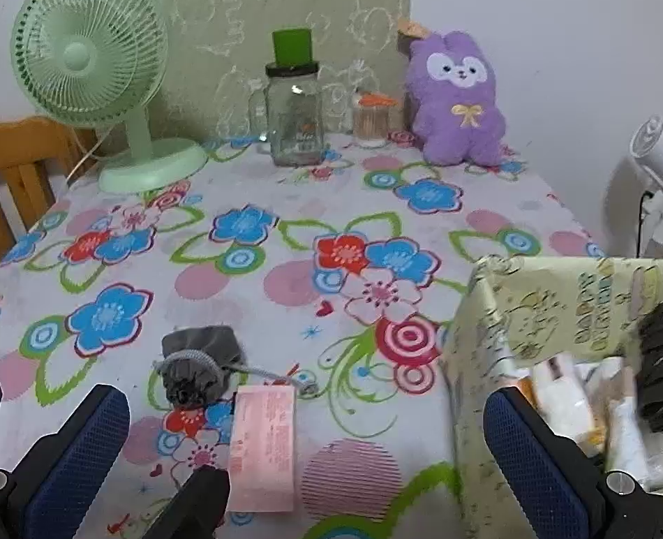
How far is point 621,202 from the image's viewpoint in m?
0.776

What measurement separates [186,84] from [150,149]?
14.2 centimetres

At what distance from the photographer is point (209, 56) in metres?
0.618

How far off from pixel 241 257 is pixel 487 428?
1.110 ft

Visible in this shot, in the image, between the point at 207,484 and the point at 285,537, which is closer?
the point at 207,484

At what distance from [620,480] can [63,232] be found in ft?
1.914

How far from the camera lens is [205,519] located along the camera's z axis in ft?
0.301

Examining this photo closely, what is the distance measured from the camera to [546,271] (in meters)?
0.228

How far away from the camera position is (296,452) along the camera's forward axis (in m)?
0.247

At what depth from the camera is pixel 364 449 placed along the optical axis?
0.813 feet

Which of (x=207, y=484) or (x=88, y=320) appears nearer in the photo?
(x=207, y=484)

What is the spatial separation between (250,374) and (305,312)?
7.5 cm

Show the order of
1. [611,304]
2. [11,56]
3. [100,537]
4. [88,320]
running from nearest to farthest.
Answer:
[100,537], [611,304], [88,320], [11,56]

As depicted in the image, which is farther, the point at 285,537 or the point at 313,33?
the point at 313,33

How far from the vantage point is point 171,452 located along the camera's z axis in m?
0.245

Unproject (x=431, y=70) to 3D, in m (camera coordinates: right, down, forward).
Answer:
(0.147, -0.283, 0.559)

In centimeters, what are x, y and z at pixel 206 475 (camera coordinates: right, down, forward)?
(-3.2, 5.4, 9.9)

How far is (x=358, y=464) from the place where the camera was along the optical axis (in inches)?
9.42

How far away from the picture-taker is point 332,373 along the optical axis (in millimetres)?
299

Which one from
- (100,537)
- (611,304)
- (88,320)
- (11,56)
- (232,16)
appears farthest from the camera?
(232,16)

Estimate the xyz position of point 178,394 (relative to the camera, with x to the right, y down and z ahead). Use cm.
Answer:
(-9.8, 8.1, 25.7)

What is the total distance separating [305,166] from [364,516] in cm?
47.2

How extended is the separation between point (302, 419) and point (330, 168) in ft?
1.281
